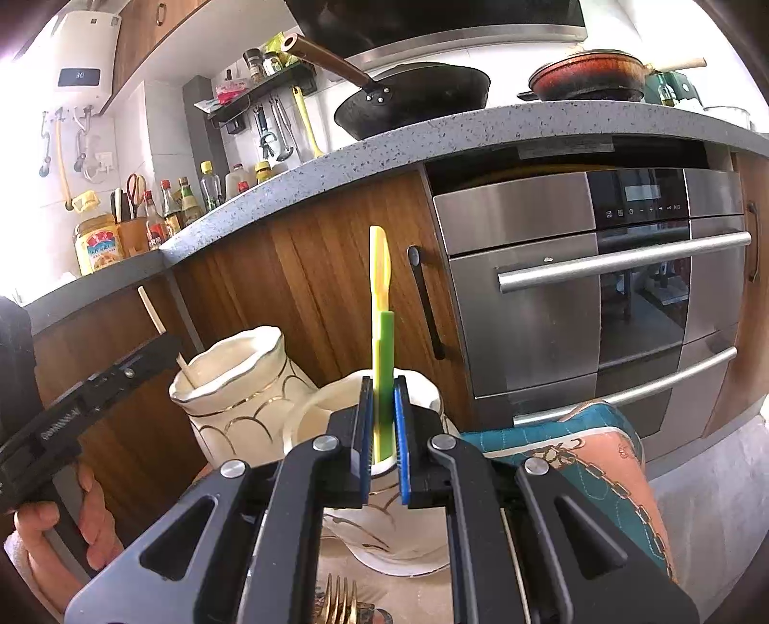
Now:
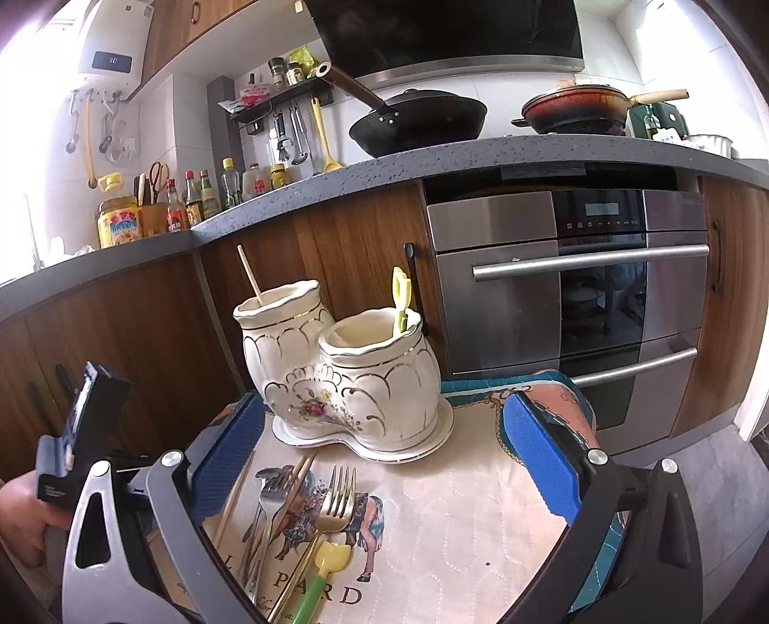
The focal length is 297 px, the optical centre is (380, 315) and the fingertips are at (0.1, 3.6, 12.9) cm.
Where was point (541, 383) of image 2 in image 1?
[594, 433]
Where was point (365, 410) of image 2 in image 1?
[358, 538]
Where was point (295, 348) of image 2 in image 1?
[250, 444]
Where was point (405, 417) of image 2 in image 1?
[420, 536]
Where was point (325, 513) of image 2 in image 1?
[325, 620]
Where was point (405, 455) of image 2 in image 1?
[421, 569]
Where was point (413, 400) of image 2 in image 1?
[429, 523]
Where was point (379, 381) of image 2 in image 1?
[377, 512]
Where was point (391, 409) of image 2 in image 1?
[398, 535]
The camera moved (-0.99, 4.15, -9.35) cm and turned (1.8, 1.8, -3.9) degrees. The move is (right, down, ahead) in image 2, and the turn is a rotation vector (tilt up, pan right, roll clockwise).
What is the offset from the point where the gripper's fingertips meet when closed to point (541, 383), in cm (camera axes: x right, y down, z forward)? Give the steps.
Same point in image 1: (594, 433)
Lens distortion: too large to triangulate
Depth by eye ≈ 27.9 cm
Right of the camera ≈ 17.3 cm
Down from the camera ≈ 7.3 cm
From the fingertips = (right, down, depth) - fingertips = (17.3, 7.3, 27.9) - (0.1, 3.6, 12.9) = (17.2, 3.7, 15.0) cm
Would closing now pinch that exact spot? no
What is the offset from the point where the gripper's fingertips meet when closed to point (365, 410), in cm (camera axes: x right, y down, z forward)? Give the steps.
Same point in image 1: (358, 538)
Lens distortion: too large to triangulate
Depth by eye ≈ 20.0 cm
Right of the camera ≈ -1.1 cm
Down from the camera ≈ 6.7 cm
From the fingertips = (right, down, depth) - fingertips = (-1.1, 6.7, 20.0) - (0.1, 3.6, 12.9) = (-1.2, 3.1, 7.1) cm
Would closing now pinch that exact spot? no
